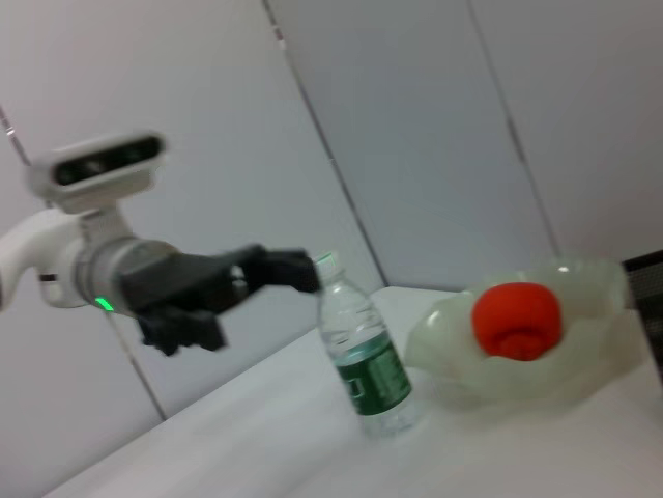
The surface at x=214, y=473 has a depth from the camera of 67.8cm.
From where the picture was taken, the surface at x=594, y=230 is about 62.6cm away.
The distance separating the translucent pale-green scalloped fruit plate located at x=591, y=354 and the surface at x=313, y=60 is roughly 59.1cm.
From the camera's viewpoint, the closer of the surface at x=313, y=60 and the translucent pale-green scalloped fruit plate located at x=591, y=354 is the translucent pale-green scalloped fruit plate located at x=591, y=354.
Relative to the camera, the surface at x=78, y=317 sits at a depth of 86.1cm.
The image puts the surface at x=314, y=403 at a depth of 73.9cm.
